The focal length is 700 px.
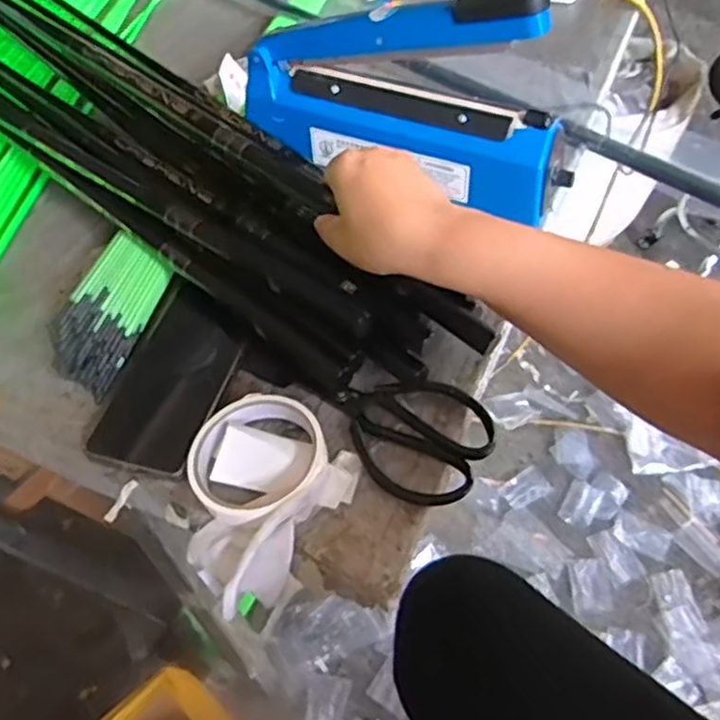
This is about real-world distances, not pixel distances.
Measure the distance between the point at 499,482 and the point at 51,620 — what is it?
0.788 meters

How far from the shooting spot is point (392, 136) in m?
0.602

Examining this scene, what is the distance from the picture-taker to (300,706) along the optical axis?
3.517 feet

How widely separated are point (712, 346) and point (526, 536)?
91.7 cm

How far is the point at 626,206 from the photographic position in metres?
1.463

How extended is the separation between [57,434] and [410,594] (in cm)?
38.3

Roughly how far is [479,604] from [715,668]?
57.7cm

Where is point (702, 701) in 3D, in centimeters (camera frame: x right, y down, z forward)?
(49.1, 48.6, 101.8)

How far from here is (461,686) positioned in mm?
650

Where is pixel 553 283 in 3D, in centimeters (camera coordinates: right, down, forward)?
(10.5, -4.2, 37.5)

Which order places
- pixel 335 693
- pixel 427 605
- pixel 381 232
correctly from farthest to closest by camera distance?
pixel 335 693 > pixel 427 605 > pixel 381 232

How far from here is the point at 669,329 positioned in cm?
35.0

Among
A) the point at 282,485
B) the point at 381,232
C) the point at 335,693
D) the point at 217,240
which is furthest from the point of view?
the point at 335,693

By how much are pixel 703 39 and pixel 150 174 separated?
1740 millimetres

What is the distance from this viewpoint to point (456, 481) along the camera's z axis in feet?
1.496

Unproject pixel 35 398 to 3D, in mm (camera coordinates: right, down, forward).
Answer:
(-232, 27, 509)

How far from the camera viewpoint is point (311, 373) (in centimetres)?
47.6

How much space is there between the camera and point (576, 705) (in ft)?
1.992

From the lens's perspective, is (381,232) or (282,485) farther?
(282,485)

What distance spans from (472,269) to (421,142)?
0.244 meters

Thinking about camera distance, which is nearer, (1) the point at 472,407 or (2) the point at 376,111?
(1) the point at 472,407

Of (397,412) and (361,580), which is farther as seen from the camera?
(397,412)

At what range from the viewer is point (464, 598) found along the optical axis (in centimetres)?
69.8
